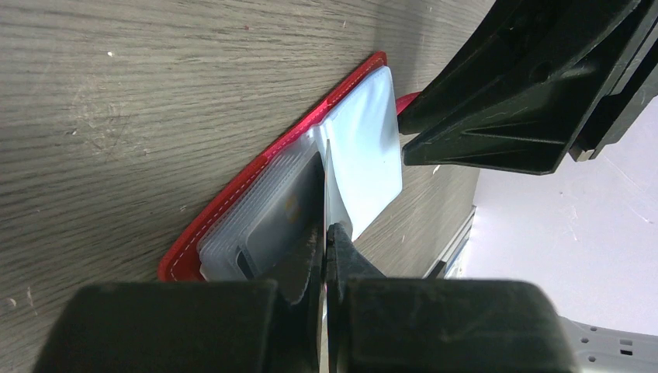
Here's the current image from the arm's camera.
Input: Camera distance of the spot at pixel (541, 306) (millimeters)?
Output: Maybe 33mm.
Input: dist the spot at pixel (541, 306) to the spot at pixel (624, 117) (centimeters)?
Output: I'd say 17.4cm.
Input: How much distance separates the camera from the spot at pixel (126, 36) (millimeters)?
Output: The camera is 84mm from the spot at pixel (126, 36).
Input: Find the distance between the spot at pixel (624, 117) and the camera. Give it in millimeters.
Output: Estimated at 155mm.
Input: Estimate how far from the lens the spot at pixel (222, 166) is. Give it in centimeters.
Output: Approximately 12.0cm.
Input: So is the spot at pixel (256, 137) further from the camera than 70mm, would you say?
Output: Yep.
